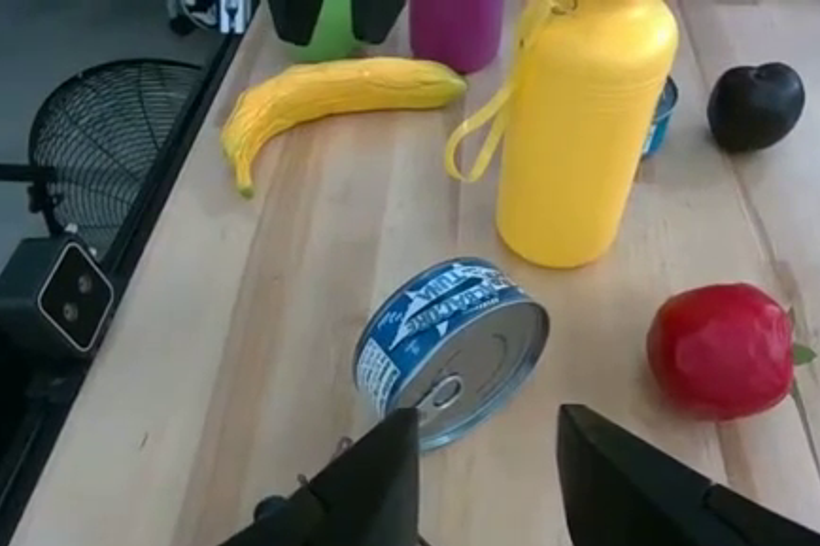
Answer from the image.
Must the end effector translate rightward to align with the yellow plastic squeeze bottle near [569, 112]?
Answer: yep
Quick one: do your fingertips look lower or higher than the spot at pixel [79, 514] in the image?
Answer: higher
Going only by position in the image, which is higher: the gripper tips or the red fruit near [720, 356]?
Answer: the red fruit near [720, 356]
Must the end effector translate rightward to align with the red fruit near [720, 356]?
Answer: yep
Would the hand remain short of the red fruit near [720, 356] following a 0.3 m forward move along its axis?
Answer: nope
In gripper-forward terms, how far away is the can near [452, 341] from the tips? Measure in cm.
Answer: 12.1 cm
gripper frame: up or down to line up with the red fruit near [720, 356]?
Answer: down
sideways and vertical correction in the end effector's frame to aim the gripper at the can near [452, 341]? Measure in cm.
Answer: left by 0.8 cm / down by 2.8 cm
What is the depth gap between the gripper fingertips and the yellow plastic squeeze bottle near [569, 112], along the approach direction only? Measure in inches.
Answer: 7.8 in
